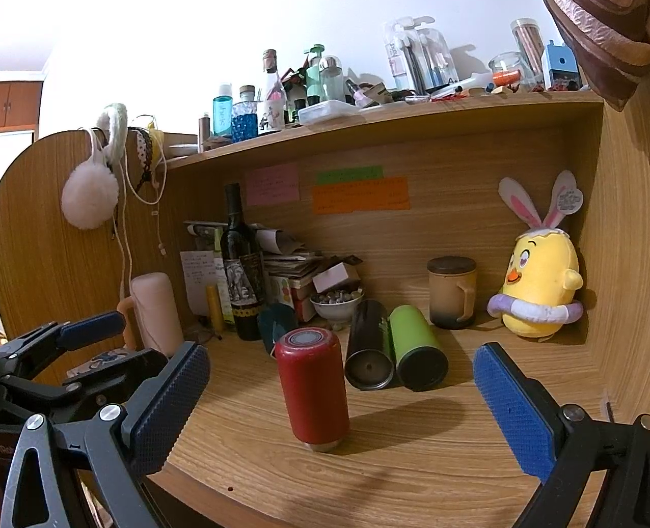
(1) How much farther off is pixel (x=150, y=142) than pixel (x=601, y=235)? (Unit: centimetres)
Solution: 21.1
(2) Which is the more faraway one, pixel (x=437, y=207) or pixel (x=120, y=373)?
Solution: pixel (x=437, y=207)
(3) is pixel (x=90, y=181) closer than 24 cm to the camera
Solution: No
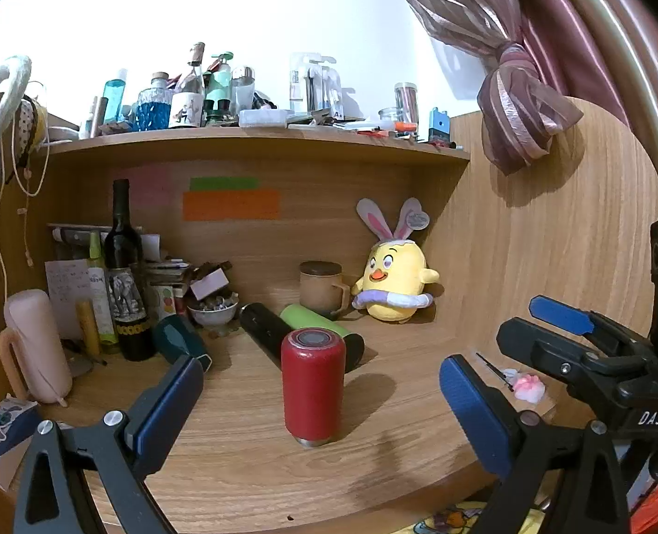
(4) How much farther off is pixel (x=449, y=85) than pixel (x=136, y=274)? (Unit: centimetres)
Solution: 17.8
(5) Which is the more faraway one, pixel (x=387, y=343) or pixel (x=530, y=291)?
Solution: pixel (x=387, y=343)
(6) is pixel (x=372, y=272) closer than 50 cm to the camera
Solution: No
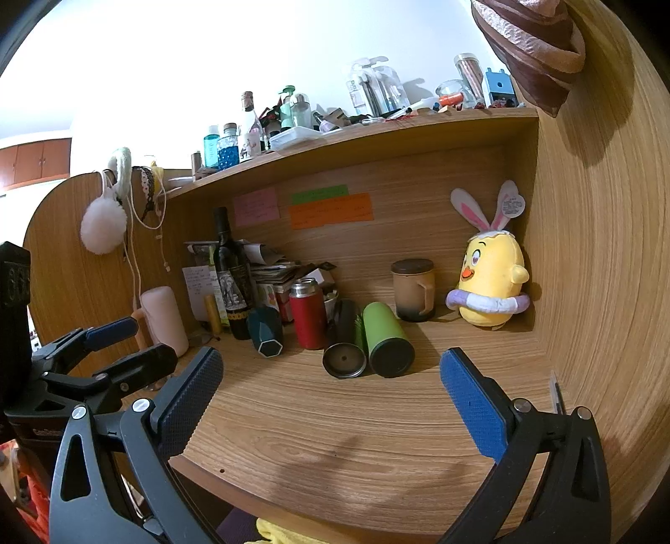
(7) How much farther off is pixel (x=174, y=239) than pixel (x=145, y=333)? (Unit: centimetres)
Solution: 14.0
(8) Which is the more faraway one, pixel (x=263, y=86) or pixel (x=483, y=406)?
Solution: pixel (x=263, y=86)
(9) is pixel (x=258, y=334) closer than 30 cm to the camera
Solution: No
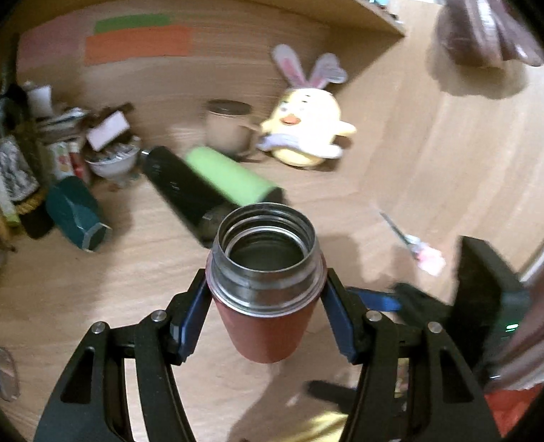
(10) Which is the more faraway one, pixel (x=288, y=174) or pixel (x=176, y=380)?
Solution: pixel (x=288, y=174)
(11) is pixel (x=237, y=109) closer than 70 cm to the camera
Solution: Yes
